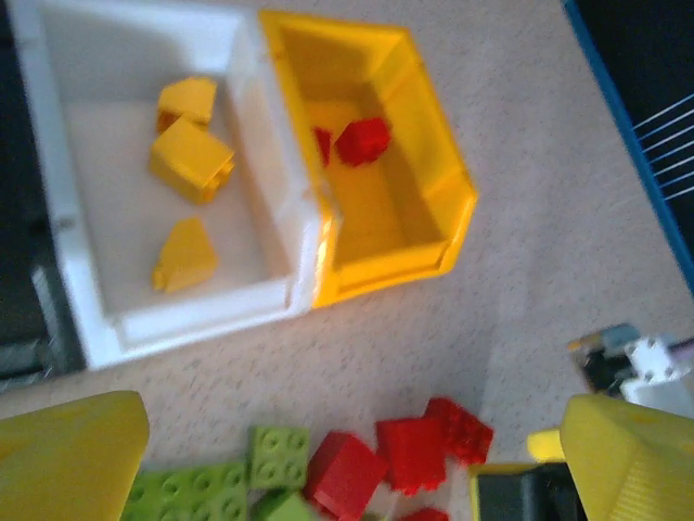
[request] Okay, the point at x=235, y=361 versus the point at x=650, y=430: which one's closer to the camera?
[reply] The point at x=650, y=430
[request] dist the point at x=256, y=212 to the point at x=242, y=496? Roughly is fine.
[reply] 0.17m
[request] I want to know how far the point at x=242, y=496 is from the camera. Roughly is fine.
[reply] 0.23m
